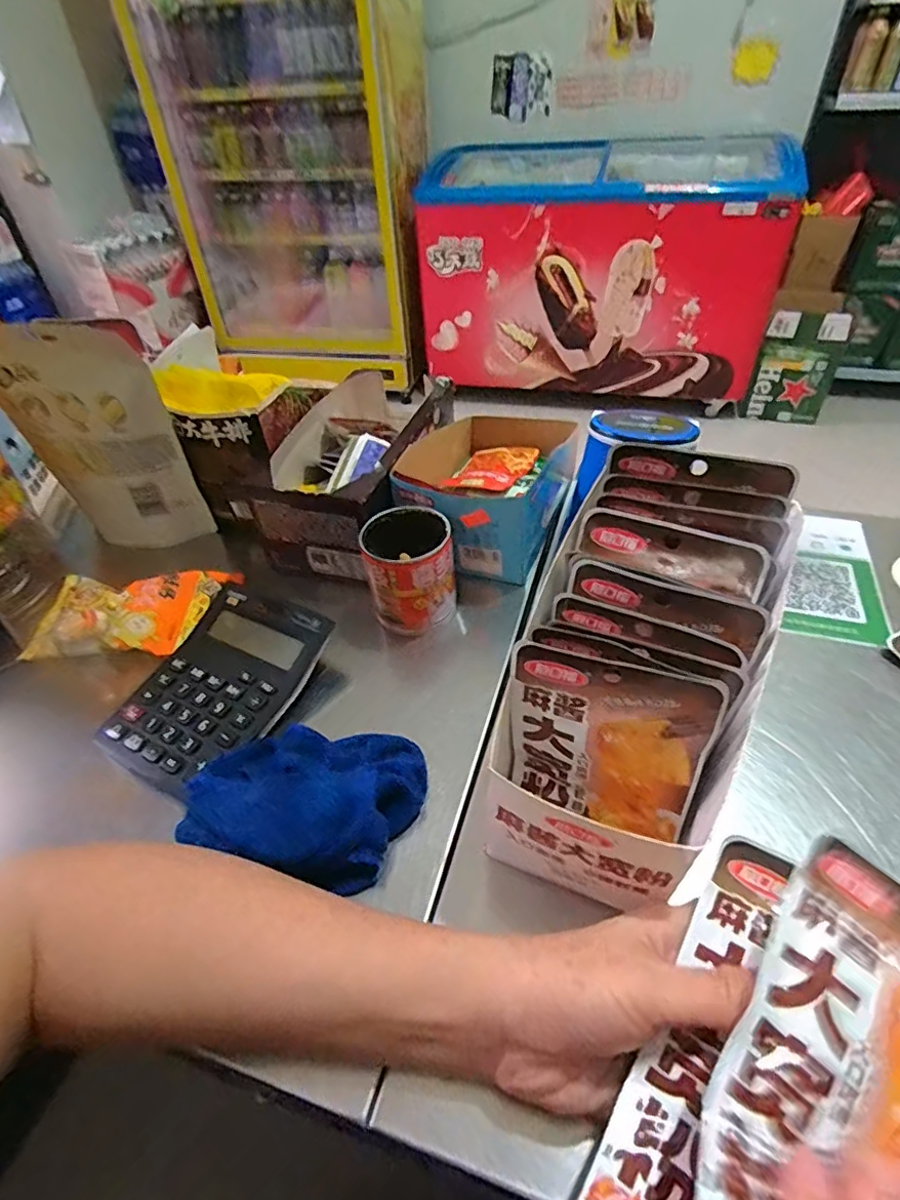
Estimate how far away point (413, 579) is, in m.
0.401
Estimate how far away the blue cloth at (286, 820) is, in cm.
32.3
